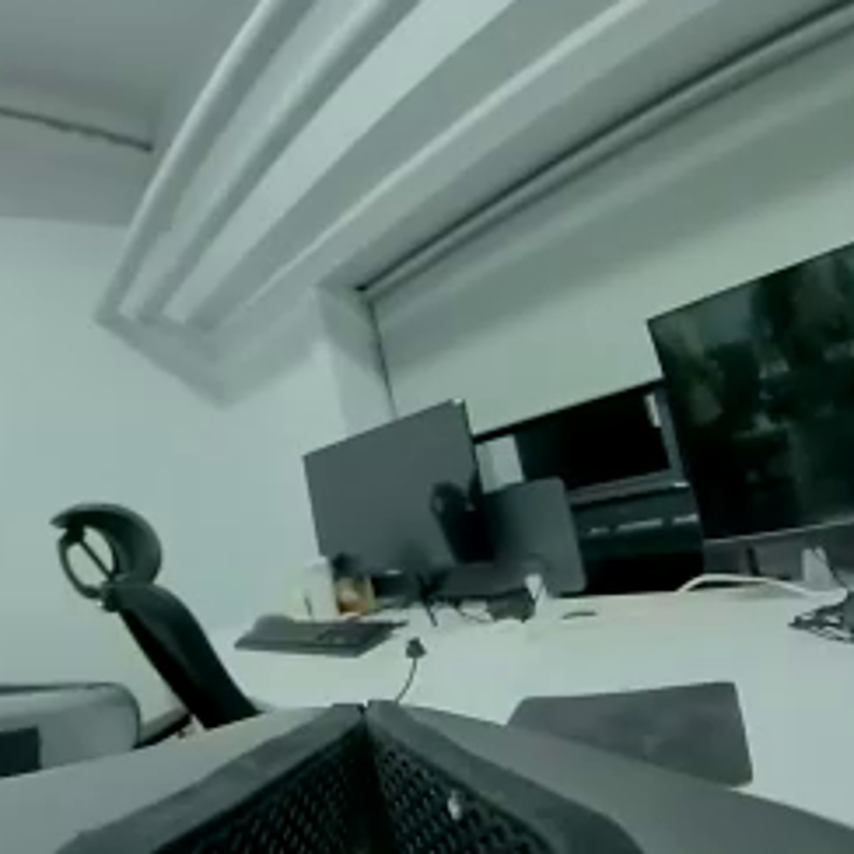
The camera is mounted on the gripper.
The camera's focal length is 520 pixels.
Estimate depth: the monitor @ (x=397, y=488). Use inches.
The monitor @ (x=397, y=488) sits about 47.9 inches away.
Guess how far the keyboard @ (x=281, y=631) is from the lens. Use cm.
Around 121.0 centimeters.
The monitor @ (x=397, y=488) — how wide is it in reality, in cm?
33.7 centimeters wide.
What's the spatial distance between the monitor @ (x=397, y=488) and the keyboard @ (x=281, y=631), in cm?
44.0 centimeters or so.
